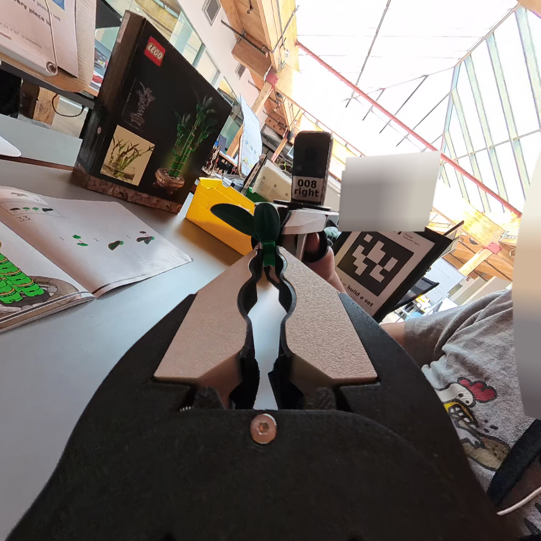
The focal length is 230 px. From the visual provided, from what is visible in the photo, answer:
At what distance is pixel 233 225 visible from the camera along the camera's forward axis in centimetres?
13.4

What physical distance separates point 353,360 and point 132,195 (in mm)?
506

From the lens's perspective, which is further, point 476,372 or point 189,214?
point 189,214

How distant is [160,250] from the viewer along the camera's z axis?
0.371 meters

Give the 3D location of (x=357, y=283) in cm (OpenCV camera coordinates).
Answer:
(26.2, 3.9, 68.3)

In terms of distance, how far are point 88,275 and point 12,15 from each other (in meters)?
0.309

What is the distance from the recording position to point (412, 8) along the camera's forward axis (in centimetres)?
408.7

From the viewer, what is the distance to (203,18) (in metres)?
4.605

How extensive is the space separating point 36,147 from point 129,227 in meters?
0.234

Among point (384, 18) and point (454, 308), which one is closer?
point (454, 308)

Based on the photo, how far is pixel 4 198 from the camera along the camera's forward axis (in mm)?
245

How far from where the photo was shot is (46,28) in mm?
286

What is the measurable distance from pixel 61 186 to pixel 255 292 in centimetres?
42.1

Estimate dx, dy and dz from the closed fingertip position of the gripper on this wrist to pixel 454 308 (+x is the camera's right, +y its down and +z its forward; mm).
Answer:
(300, 77, 218)

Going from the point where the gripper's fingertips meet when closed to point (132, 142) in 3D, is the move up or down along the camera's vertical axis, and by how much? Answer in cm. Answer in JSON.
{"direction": "up", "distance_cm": 20.4}

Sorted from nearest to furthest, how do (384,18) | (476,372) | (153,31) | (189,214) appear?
1. (476,372)
2. (153,31)
3. (189,214)
4. (384,18)

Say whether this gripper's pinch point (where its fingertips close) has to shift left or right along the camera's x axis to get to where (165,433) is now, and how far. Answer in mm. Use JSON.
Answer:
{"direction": "left", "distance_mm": 22}

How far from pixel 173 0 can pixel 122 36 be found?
5.891m

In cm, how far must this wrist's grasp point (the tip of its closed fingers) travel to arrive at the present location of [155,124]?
39.2

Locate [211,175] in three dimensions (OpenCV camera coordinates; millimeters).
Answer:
(-257, -411, 984)

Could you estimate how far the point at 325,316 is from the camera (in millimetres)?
84

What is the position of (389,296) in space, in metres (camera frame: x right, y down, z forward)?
(0.332, 0.071, 0.632)

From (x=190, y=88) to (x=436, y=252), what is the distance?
64.5 cm

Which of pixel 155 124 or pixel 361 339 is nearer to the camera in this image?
pixel 361 339

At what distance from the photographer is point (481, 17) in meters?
3.878

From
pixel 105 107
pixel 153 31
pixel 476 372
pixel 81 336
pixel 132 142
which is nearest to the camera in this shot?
pixel 81 336

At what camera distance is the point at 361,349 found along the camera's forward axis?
2.82 inches
